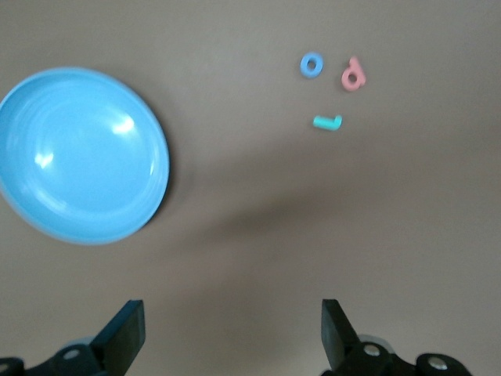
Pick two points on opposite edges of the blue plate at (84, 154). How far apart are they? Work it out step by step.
Real span ≈ 20.2 cm
Edges: (84, 69), (84, 243)
Apparent span = 243 - 69 = 174 px
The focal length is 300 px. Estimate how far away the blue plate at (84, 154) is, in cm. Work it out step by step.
Distance from the camera = focal length · real span / apparent span = 300 · 20.2 / 174 = 34.8 cm
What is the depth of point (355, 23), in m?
0.339
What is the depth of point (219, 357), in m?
0.442
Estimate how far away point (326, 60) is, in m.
0.348
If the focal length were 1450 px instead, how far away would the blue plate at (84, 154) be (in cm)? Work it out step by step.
Distance from the camera = focal length · real span / apparent span = 1450 · 20.2 / 174 = 168.3 cm
